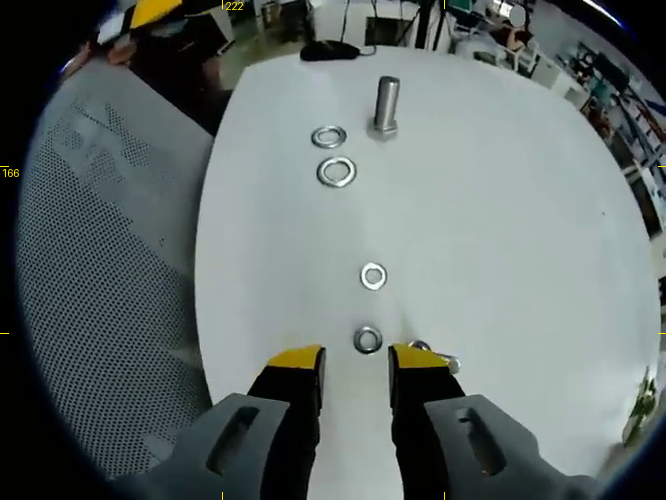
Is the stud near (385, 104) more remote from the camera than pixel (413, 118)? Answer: No
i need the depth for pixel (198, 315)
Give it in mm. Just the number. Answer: 145
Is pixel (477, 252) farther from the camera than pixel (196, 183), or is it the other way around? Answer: pixel (196, 183)
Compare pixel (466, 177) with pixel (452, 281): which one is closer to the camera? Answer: pixel (452, 281)
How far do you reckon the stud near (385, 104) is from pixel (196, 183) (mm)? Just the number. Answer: 219
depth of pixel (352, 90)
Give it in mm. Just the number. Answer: 245
